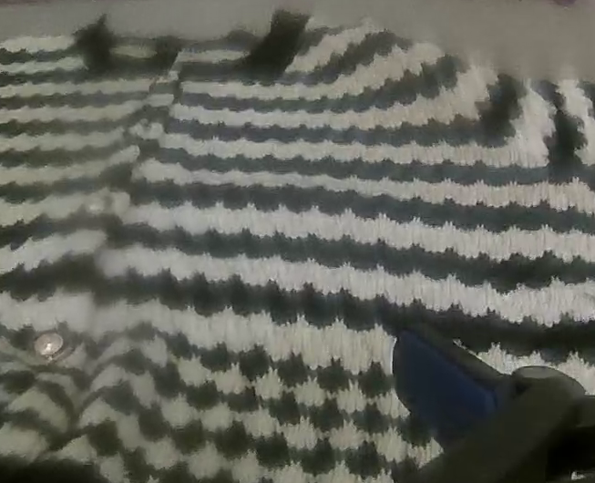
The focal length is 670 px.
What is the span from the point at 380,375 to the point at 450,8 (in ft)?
1.228

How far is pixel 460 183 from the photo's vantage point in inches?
12.36

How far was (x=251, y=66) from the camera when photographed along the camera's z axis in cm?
41.3

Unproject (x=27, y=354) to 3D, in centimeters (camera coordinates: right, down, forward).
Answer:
(-9.3, 4.1, 22.2)

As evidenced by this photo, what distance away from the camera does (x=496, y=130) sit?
0.352 metres

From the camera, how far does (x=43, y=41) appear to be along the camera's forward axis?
1.484 ft

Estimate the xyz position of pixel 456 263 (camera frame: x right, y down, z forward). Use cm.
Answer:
(6.5, 1.0, 26.9)

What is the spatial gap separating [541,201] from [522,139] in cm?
5.7

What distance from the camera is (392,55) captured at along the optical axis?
0.405 metres

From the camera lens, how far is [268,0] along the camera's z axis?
19.94 inches

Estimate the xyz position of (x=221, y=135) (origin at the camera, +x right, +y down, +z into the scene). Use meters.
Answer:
(-0.039, -0.056, 0.349)

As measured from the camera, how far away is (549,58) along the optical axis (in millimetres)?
440

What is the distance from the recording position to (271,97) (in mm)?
382

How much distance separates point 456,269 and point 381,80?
0.162 m

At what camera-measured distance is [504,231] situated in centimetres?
28.5

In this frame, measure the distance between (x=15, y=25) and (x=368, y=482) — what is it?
0.454 metres
